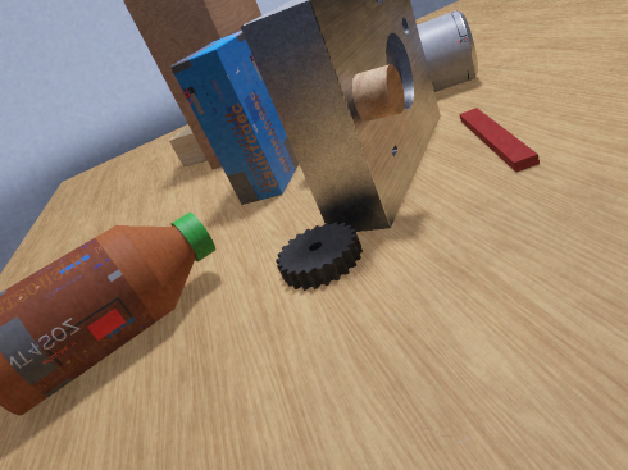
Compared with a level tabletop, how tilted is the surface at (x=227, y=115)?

90 degrees

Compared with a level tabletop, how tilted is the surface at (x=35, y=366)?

88 degrees

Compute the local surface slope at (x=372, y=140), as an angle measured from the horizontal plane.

90 degrees

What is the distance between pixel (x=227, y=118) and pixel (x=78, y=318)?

19 cm

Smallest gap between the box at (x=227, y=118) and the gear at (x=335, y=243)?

10 cm

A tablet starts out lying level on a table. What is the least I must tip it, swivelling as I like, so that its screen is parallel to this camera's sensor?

63 degrees

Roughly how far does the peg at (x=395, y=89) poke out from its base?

2 cm

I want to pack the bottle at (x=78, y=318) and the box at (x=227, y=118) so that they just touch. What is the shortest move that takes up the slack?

9 cm

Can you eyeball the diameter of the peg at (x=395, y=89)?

3 cm

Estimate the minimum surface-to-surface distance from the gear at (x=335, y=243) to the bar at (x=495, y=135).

11 cm

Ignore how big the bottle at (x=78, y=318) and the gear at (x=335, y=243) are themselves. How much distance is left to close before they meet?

4 cm

